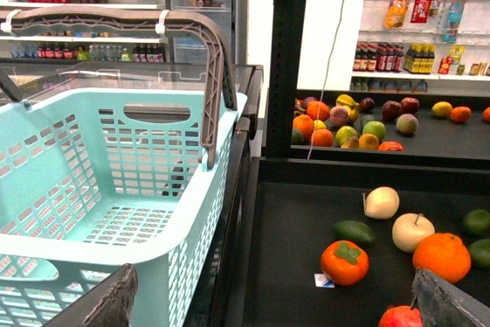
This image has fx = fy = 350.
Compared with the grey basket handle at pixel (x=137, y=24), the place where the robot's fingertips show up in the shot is lower.
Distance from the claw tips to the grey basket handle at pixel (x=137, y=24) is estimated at 27.5 cm.
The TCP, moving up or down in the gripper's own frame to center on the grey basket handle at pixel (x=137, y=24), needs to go 5.6 cm up.
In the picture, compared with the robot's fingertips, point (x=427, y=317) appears lower.
